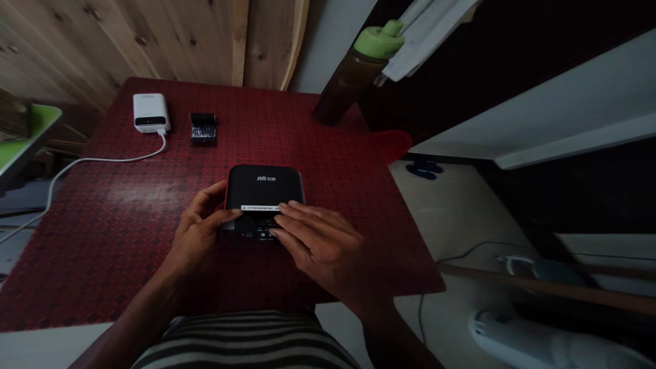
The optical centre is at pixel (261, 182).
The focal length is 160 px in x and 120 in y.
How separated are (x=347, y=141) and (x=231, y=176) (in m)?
0.388

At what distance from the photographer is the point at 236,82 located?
579mm

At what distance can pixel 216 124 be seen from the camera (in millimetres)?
430

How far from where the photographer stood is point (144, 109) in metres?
0.384

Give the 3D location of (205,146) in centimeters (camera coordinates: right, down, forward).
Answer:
(-13.4, -11.4, 39.7)

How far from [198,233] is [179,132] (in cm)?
35.4

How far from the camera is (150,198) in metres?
0.322

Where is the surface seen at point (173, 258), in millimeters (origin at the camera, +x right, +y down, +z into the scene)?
(-95, 110, 180)

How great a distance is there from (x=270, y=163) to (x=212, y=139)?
0.511ft

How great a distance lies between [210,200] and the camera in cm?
25.3

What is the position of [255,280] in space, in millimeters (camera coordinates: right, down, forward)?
(-8, 218, 276)

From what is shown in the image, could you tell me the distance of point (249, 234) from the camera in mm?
217

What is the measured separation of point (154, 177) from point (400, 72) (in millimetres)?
899

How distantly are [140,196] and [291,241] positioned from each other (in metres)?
0.305

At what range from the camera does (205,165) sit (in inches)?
14.59

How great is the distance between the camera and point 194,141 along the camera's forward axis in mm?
399

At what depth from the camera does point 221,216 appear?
201mm

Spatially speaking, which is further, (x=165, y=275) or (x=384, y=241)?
(x=384, y=241)

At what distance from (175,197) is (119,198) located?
0.101 meters
